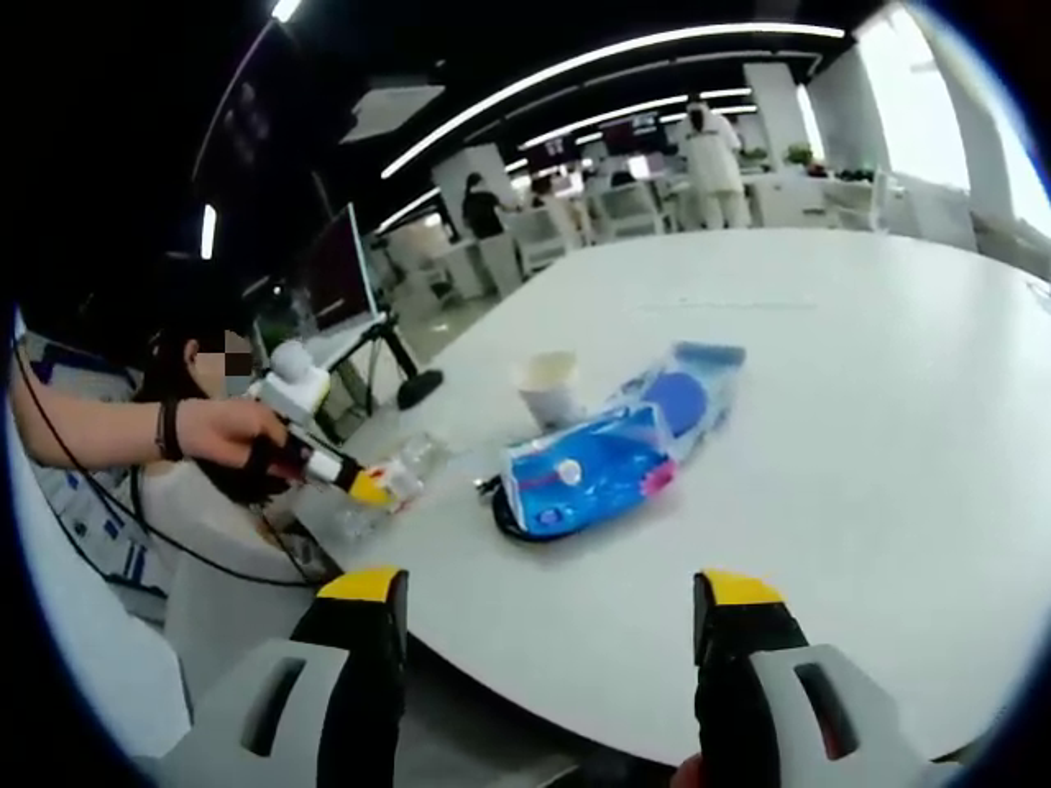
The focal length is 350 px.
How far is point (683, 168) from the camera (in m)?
2.15
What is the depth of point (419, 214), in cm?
408.9
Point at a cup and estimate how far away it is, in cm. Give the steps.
Pixel: (546, 401)
Edge pixels: (521, 395), (574, 387)
Size in the image = √((574 − 521)² + (395 − 387)²) = 54 px
Physical size ≈ 5.1 cm
Distance from the camera = focal length × physical size / size in the image = 350 × 5.1 / 54 = 33.1 cm
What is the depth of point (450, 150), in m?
3.59
